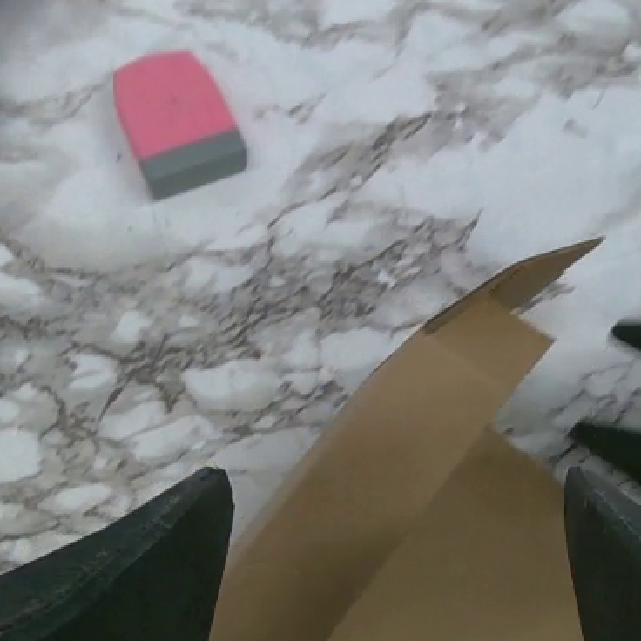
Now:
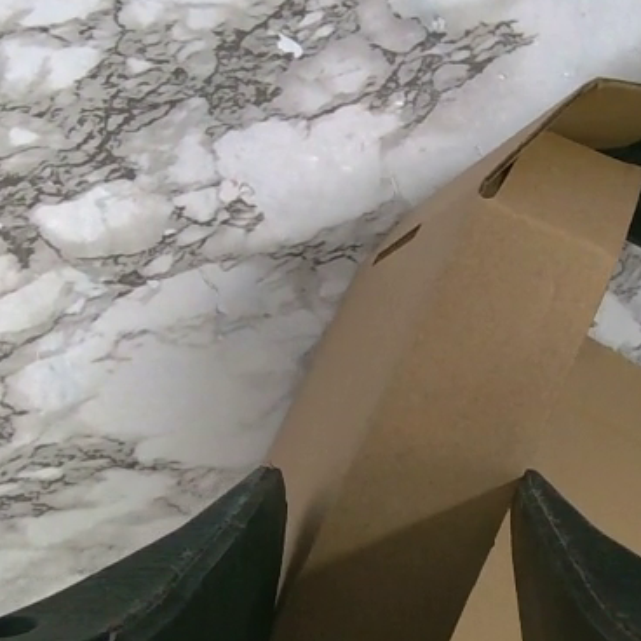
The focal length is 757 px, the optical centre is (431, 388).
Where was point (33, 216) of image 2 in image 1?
[183, 376]
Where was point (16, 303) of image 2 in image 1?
[157, 437]
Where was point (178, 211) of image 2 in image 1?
[286, 385]
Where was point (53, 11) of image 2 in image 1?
[228, 242]
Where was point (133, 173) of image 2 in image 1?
[258, 354]
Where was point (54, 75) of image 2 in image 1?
[219, 283]
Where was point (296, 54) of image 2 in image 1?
[390, 284]
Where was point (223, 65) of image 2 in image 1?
[337, 287]
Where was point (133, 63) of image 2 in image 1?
[274, 280]
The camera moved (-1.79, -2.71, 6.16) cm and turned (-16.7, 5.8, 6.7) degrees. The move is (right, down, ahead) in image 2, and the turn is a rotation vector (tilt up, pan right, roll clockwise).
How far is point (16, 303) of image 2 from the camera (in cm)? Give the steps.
Same point in image 1: (157, 437)
Lens distortion: small
Corrected for the turn = (157, 437) rotated by (16.7, -5.8, -6.7) degrees = (55, 250)
Parallax in y = 250 - 303 = -53 px
Pixels from centre = 250 - 388 = -138 px
Depth = (focal length · move down - pixels from centre · move ahead) / parallax = (757 · (-2.71) - (-138) · 6.16) / (-53) = (-2051.47 - (-850.08)) / (-53) = -1201.39 / (-53) = 22.7 cm
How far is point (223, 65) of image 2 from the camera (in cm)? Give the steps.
Same point in image 1: (337, 287)
Lens distortion: small
Corrected for the turn = (337, 287) rotated by (16.7, -5.8, -6.7) degrees = (220, 60)
Parallax in y = 60 - 65 = -5 px, too small to triangulate
Estimated depth ≈ 24.4 cm
